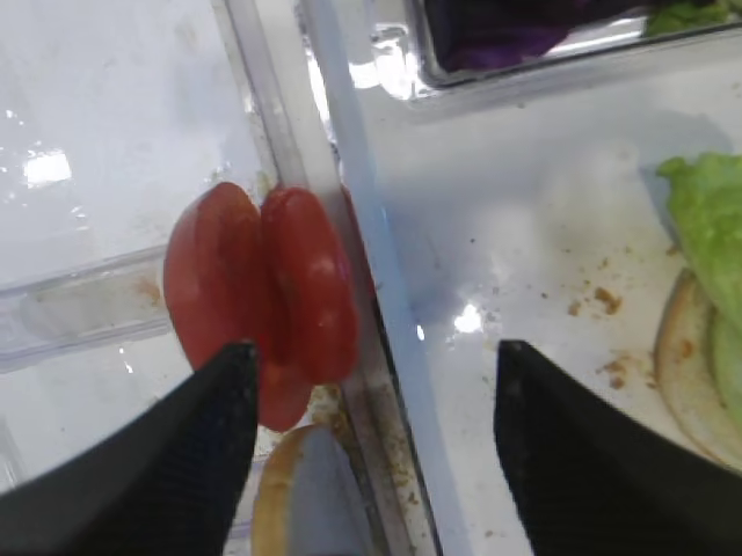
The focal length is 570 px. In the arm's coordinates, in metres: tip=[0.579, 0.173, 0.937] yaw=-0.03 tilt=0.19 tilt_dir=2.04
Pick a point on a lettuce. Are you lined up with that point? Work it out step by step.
Lettuce: at (704, 203)
Going straight down, the gripper lands at: (397, 266)
Error right in the image ~ 0.095 m
Error up in the image ~ 0.031 m
Image right, in the arm's axes = (cos(yaw), sin(yaw)) = (cos(-0.03), sin(-0.03)) = (1.000, -0.030)
Image up, in the arm's axes = (-sin(yaw), cos(yaw)) = (0.030, 1.000)
Move = error right * image right + error up * image up = 0.095 * (1.000, -0.030) + 0.031 * (0.030, 1.000) = (0.096, 0.028) m
Goal = tip + move = (0.579, 0.173) + (0.096, 0.028) = (0.675, 0.201) m
Length of the move = sqrt(0.096**2 + 0.028**2) = 0.100 m
Lined up (within 0.02 m)? 0.100 >= 0.02, so no
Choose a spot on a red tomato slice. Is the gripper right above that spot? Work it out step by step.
Red tomato slice: at (305, 251)
Going straight down, the gripper lands at: (397, 266)
Error right in the image ~ -0.024 m
Error up in the image ~ 0.019 m
Image right, in the arm's axes = (cos(yaw), sin(yaw)) = (cos(-0.03), sin(-0.03)) = (1.000, -0.030)
Image up, in the arm's axes = (-sin(yaw), cos(yaw)) = (0.030, 1.000)
Move = error right * image right + error up * image up = -0.024 * (1.000, -0.030) + 0.019 * (0.030, 1.000) = (-0.023, 0.020) m
Goal = tip + move = (0.579, 0.173) + (-0.023, 0.020) = (0.556, 0.193) m
Length of the move = sqrt((-0.023)**2 + 0.020**2) = 0.030 m
Lined up (within 0.02 m)? 0.030 >= 0.02, so no
